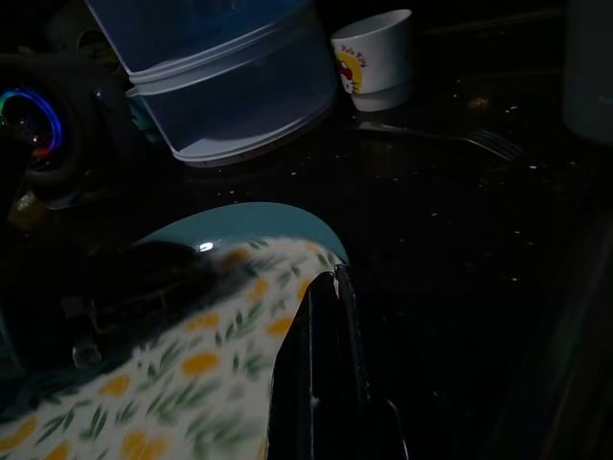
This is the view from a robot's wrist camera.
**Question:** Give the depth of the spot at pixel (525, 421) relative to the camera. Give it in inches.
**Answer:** ~6.1 inches

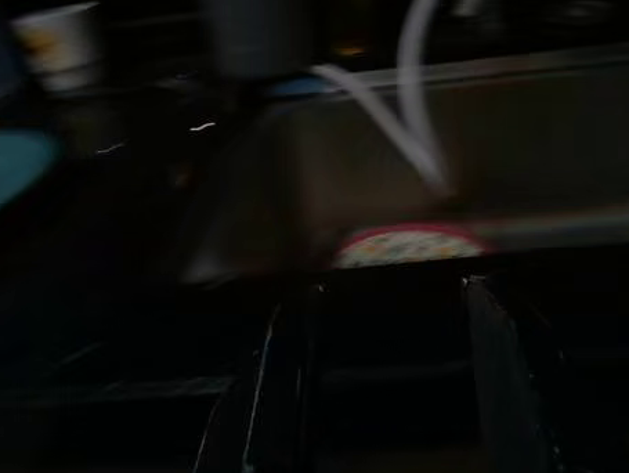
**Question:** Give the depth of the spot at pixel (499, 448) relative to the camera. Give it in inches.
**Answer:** ~3.1 inches

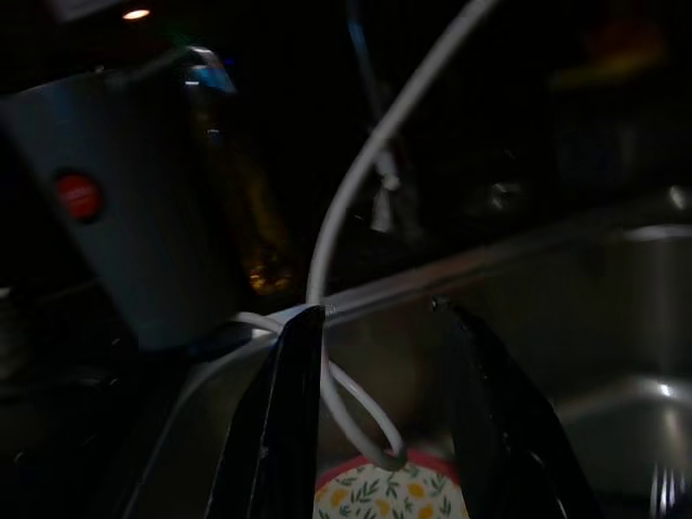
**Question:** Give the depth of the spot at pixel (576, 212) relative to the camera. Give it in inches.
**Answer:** ~18.0 inches

